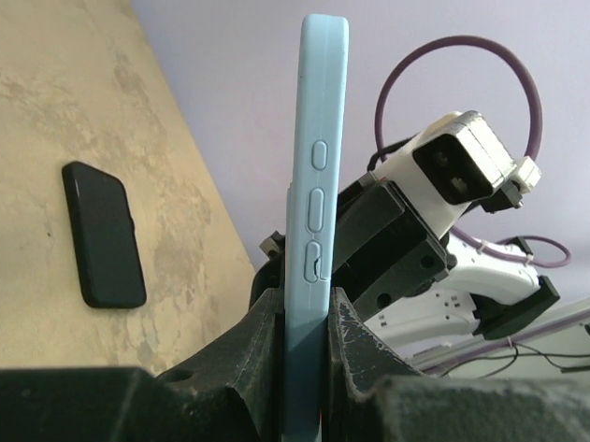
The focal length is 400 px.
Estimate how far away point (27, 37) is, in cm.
40.9
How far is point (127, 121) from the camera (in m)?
0.54
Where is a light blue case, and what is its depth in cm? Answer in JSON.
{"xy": [323, 32], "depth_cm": 8.9}
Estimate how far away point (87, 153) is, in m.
0.43
